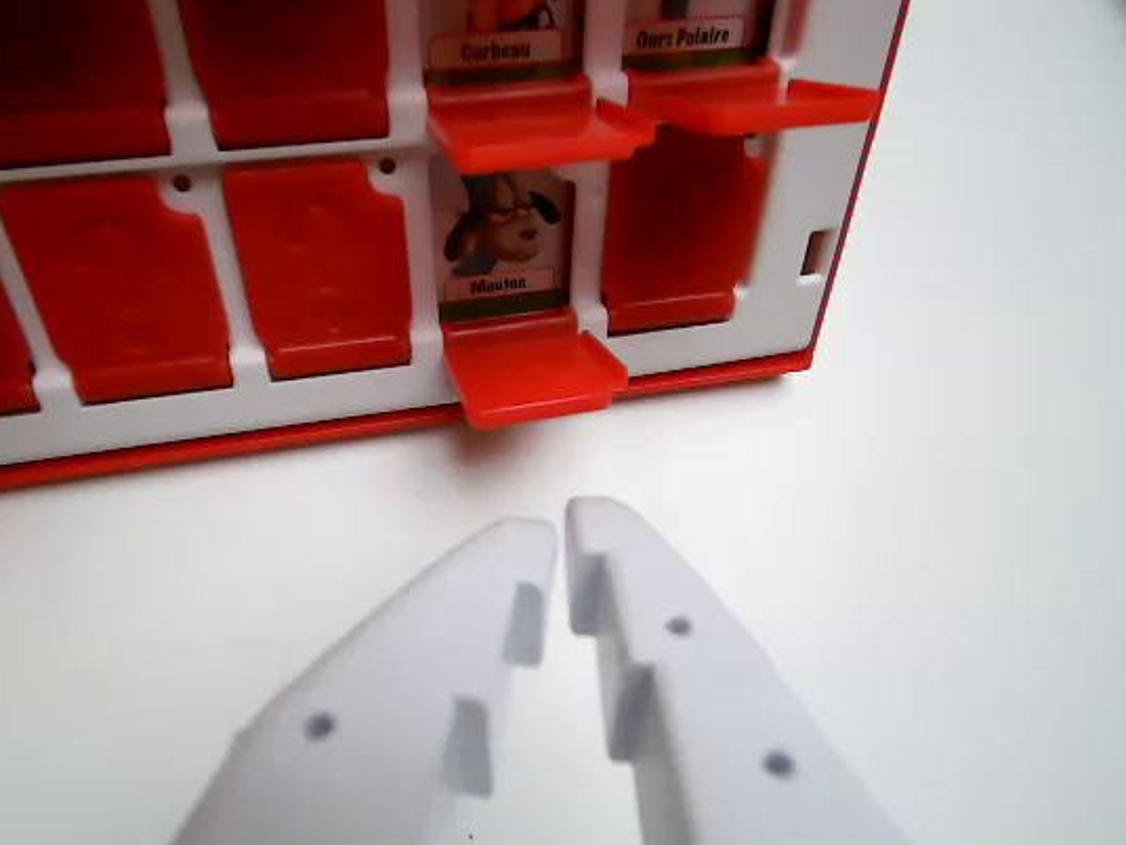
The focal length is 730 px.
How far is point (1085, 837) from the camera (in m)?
0.147
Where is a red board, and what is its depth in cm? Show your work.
Location: (120, 274)
Opposite edges: (92, 182), (146, 396)
Apparent size = √((146 − 92)² + (396 − 182)²) = 221 px
Real size ≈ 3.5 cm
Depth = focal length × real size ÷ apparent size = 730 × 3.5 ÷ 221 = 11.6 cm
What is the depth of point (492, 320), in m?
0.137
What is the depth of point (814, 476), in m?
0.157
